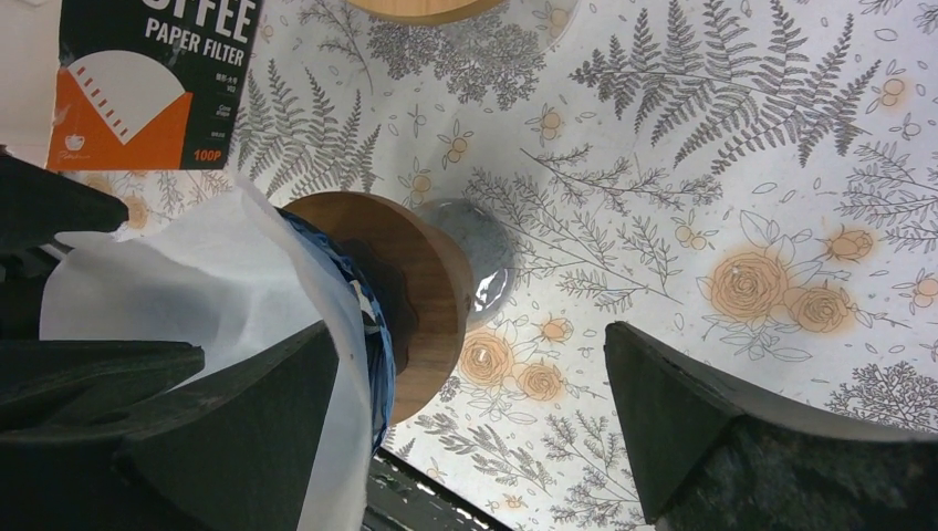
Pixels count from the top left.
the dripper near (376, 332) separation from fingertips = 29 millimeters
lateral gap to the filter near (188, 288) = left 83 millimeters
distance from camera to the filter near (188, 288) = 140 millimeters
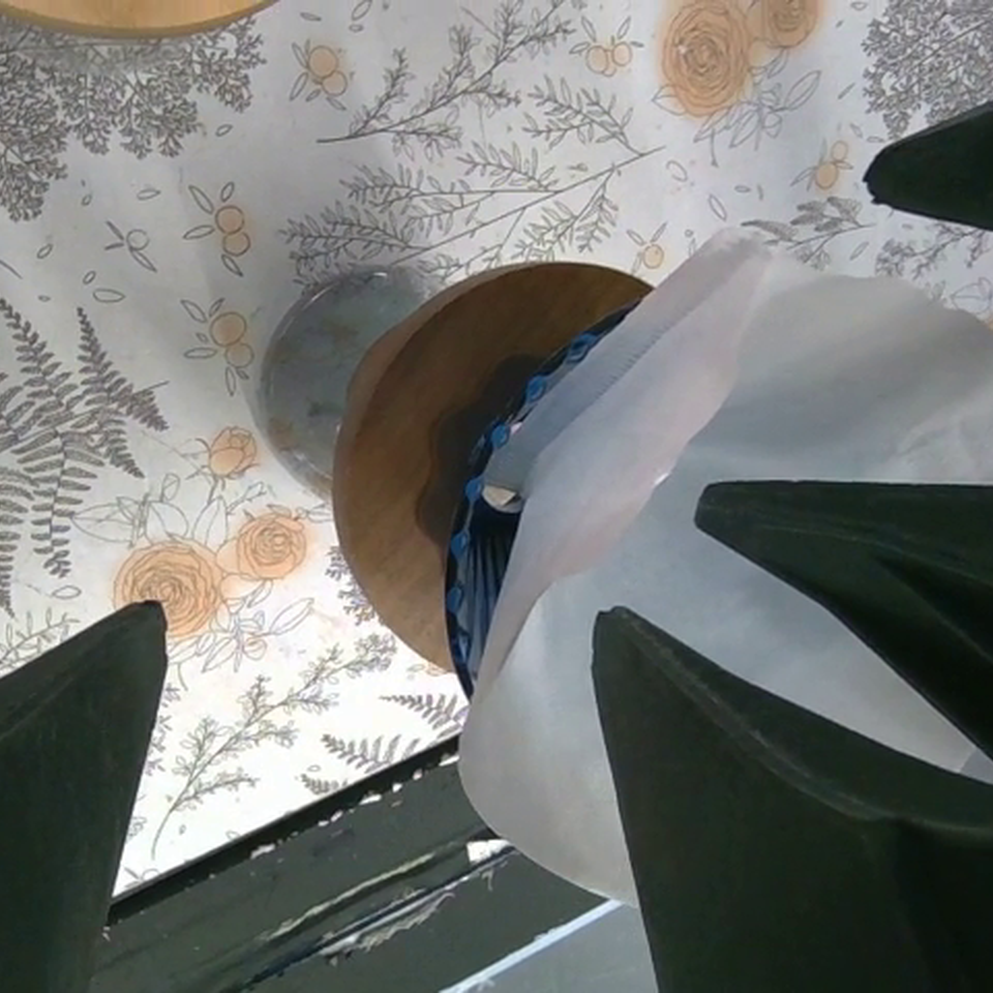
the coffee filter near (795, 414) separation from fingertips = 73 millimeters
lateral gap to the white paper filter cone near (836, 456) = right 74 millimeters
distance from camera to the blue wood-ringed dripper near (423, 476) = 194 millimeters
